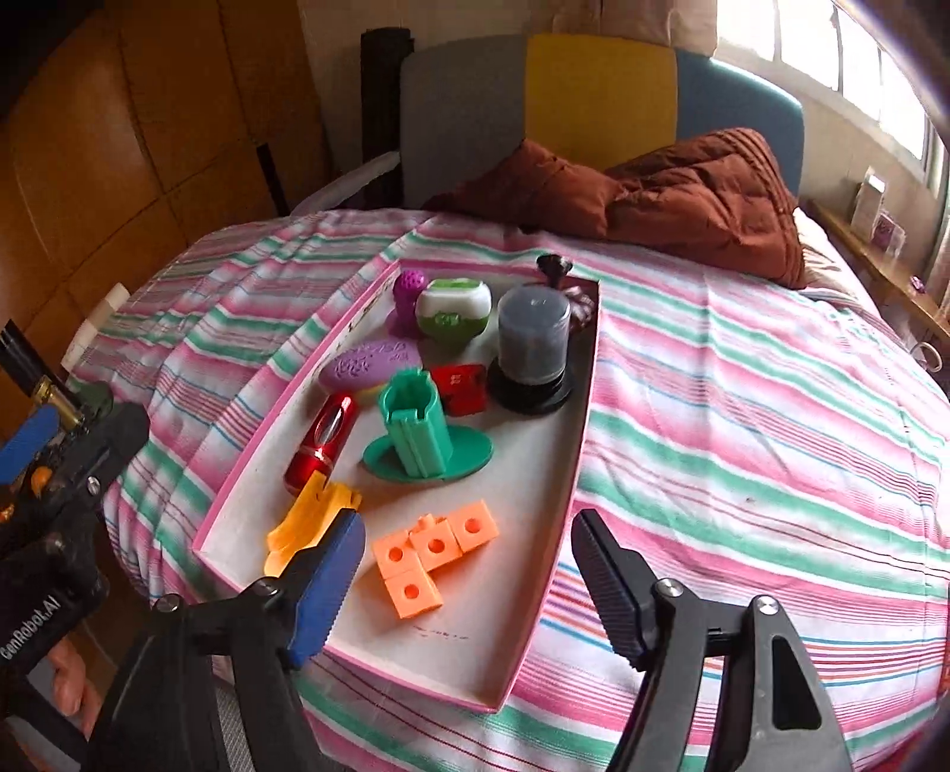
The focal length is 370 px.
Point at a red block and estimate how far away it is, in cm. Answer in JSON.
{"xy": [461, 386], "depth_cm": 23.1}
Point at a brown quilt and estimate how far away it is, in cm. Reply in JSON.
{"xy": [683, 196], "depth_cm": 32.1}
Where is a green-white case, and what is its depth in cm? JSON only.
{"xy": [455, 309], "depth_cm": 23.5}
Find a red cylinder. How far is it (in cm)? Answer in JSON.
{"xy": [321, 443], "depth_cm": 20.6}
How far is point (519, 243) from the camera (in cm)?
38.0
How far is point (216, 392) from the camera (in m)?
0.29
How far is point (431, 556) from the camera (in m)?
0.17
